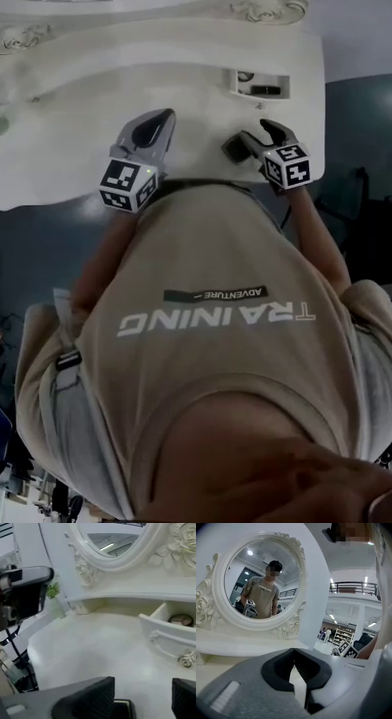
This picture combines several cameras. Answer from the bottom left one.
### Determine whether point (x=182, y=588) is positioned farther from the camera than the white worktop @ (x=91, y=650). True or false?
false

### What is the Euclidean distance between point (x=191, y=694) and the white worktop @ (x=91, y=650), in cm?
24.9 cm

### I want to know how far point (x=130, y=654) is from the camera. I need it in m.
0.206 m

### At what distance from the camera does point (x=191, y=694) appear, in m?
0.044 m

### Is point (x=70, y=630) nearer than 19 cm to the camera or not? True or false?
false

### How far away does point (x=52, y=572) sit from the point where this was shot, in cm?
21.2 cm

